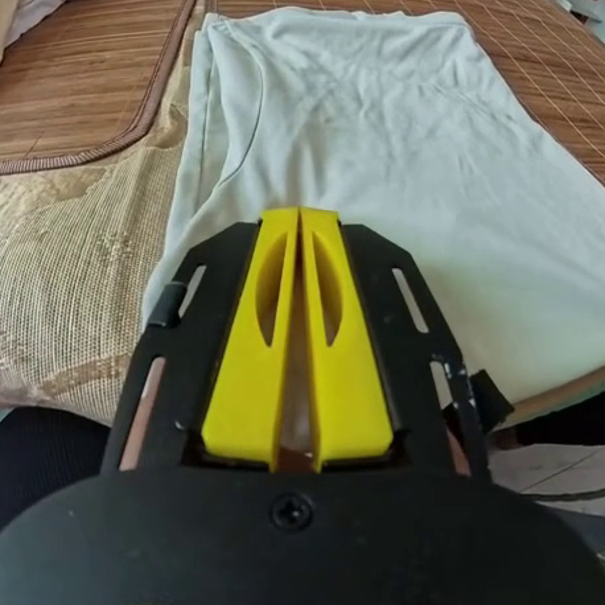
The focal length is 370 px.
(1) How much greater is the camera distance to the spot at pixel <126, 333> than to the spot at pixel <218, 481> in centimeters?
Solution: 13.1 centimeters
(2) how far away is the spot at pixel <223, 389> from the camera in this shot
Answer in centimeters.
Solution: 7.5 centimeters
(3) Does the spot at pixel <160, 1> or the spot at pixel <235, 531> sit farther from the camera?
Solution: The spot at pixel <160, 1>
(4) What's the distance from my viewpoint to the spot at pixel <86, 206> in centimeters?
Solution: 22.2 centimeters
